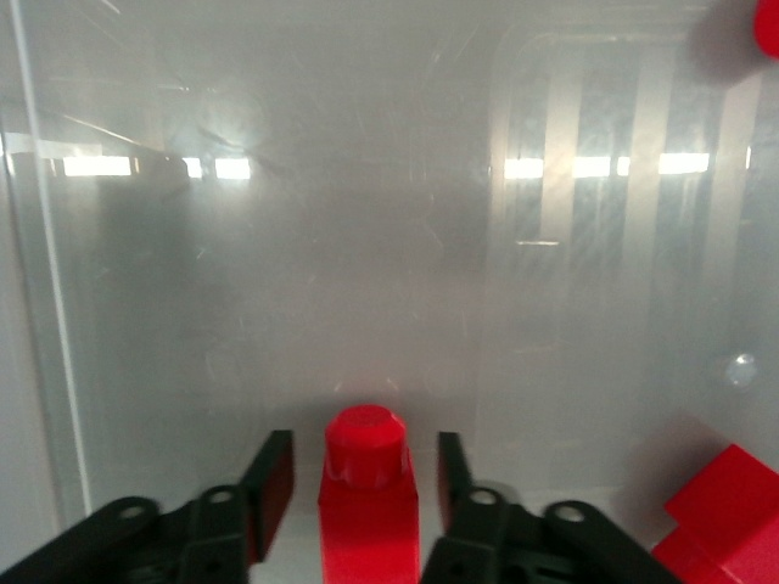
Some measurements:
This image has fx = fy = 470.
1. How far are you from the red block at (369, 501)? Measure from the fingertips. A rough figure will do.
Approximately 2 centimetres.
